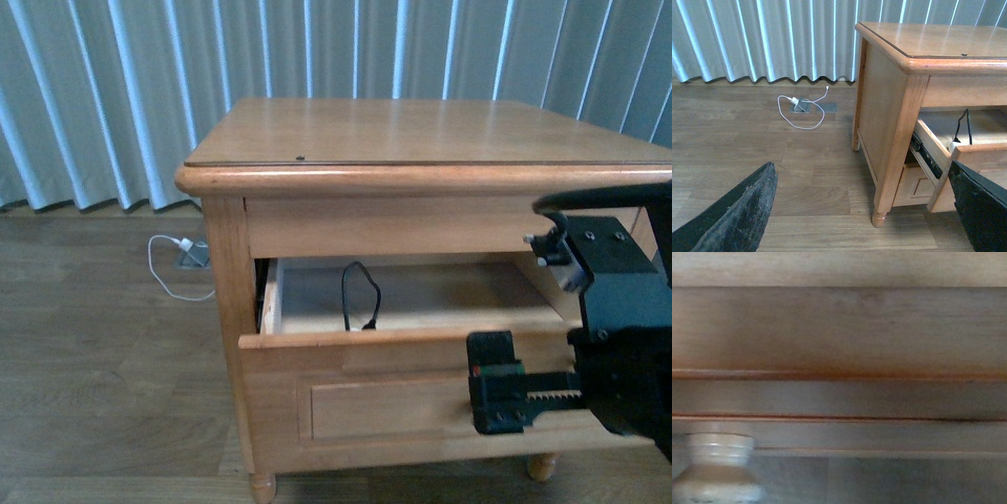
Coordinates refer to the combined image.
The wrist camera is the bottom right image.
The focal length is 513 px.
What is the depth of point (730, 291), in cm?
8.4
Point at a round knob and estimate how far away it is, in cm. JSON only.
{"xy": [717, 470], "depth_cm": 11.3}
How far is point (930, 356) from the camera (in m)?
0.081
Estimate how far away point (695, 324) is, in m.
0.084
